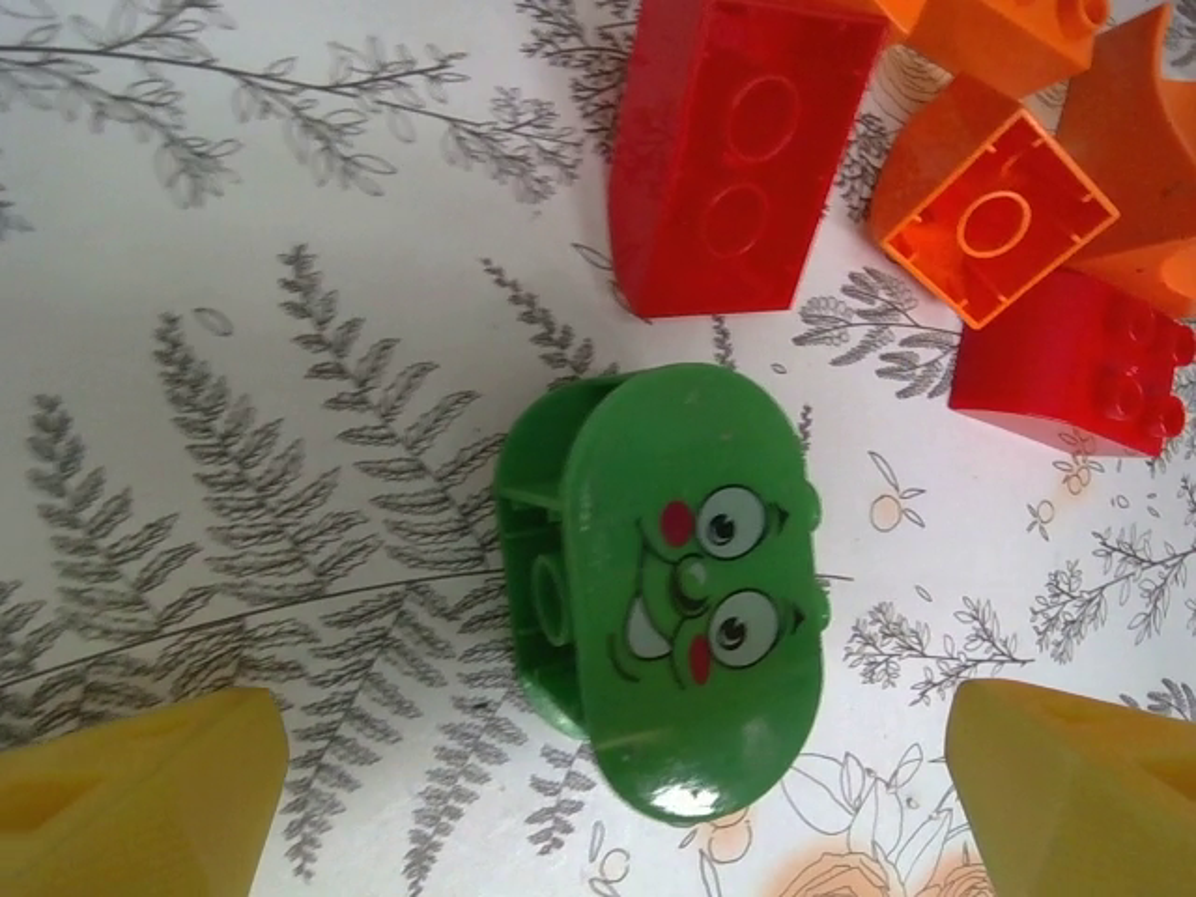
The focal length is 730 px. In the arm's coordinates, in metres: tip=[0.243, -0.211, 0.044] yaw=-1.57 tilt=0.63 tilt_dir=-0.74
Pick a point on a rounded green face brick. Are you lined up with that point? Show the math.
Rounded green face brick: pixel (692, 597)
Where the gripper would land, going straight down: (618, 716)
Error right in the image ≈ 0.011 m
Error up in the image ≈ 0.014 m
Image right, in the arm's axes = (cos(yaw), sin(yaw)) = (cos(-1.57), sin(-1.57)) = (0.001, -1.000)
Image up, in the arm's axes = (-sin(yaw), cos(yaw)) = (1.000, 0.001)
Move = error right × image right + error up × image up = 0.011 × (0.001, -1.000) + 0.014 × (1.000, 0.001) = (0.014, -0.011) m
New position = tip + move = (0.243, -0.211) + (0.014, -0.011) = (0.257, -0.222) m
Length of the move = √(0.014² + (-0.011)²) = 0.018 m
Lined up (within 0.02 m)? 0.018 < 0.02, so yes
